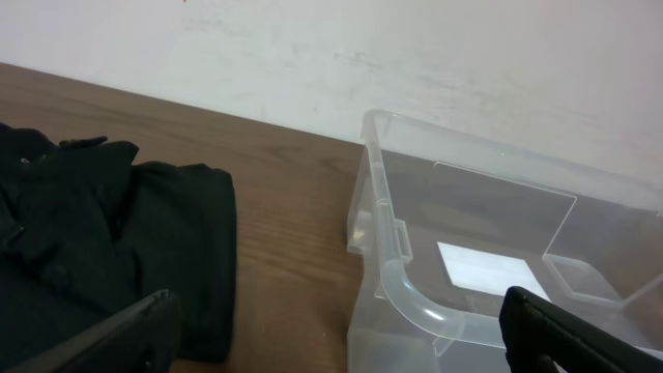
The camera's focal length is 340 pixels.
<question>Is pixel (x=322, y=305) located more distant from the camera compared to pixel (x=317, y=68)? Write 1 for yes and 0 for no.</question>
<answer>0</answer>
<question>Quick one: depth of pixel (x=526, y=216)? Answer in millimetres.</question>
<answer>It's roughly 426 millimetres from the lens.</answer>
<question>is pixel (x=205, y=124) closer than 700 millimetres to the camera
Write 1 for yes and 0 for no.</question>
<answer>1</answer>
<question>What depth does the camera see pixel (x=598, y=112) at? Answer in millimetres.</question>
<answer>Maybe 628 millimetres.</answer>
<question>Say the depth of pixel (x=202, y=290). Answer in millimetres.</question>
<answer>It's 240 millimetres away.</answer>
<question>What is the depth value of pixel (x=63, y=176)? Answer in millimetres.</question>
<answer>236 millimetres.</answer>
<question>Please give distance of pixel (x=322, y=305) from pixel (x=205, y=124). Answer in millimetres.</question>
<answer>~370 millimetres</answer>
